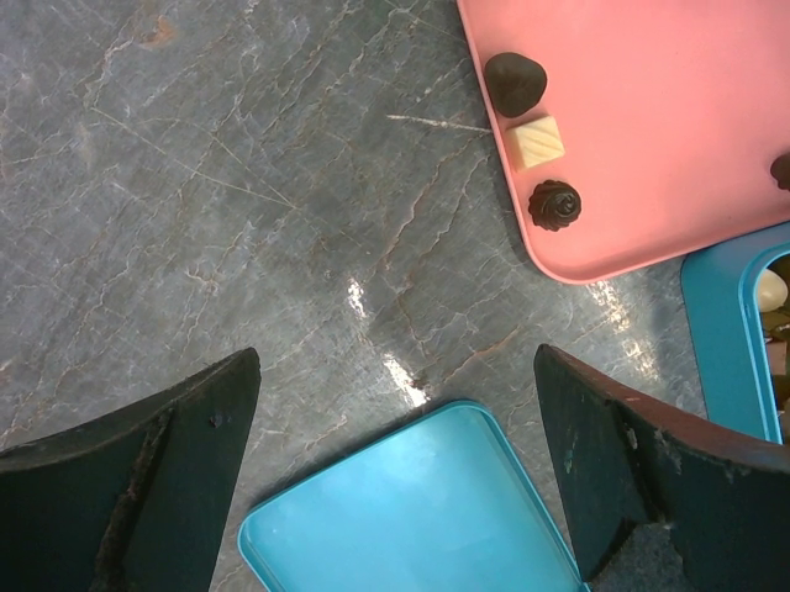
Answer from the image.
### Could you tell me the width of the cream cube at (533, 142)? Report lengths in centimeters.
I'd estimate 2.7 centimeters.

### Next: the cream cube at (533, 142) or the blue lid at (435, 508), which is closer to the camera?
The cream cube is closest.

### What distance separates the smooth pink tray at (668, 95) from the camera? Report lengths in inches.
Approximately 10.9 inches.

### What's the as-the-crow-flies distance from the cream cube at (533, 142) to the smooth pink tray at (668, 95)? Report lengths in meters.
I'd say 0.088 meters.

